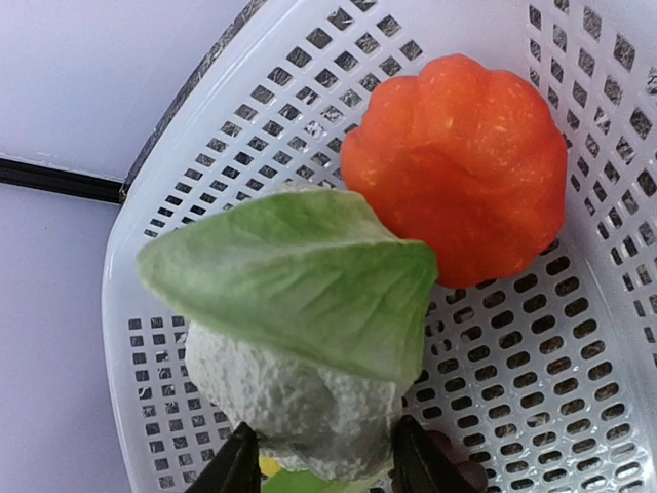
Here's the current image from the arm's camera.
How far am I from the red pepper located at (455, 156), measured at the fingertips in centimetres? About 8.8cm.
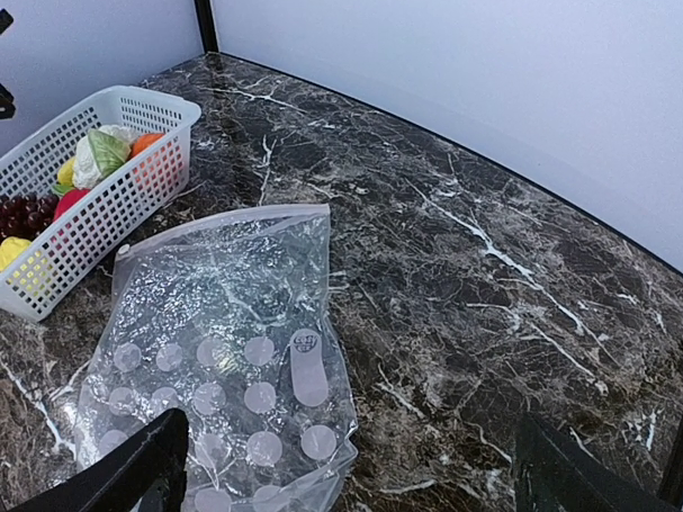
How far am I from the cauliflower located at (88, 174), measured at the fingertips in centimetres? About 44.8cm.
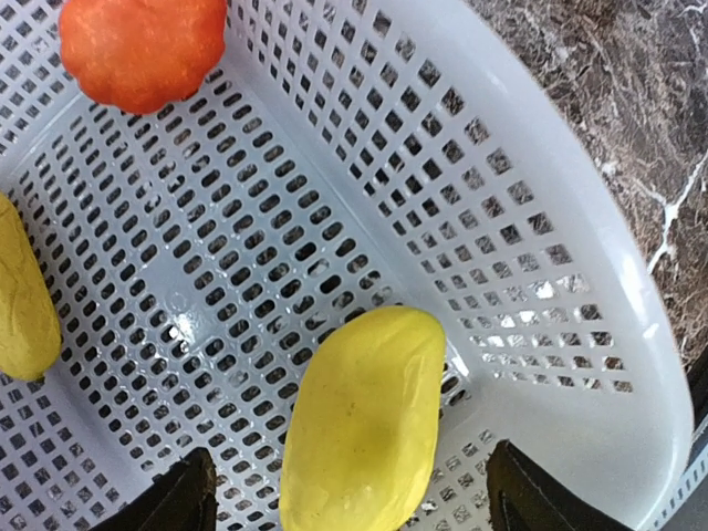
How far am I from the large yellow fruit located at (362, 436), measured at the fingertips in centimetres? About 3.5cm.
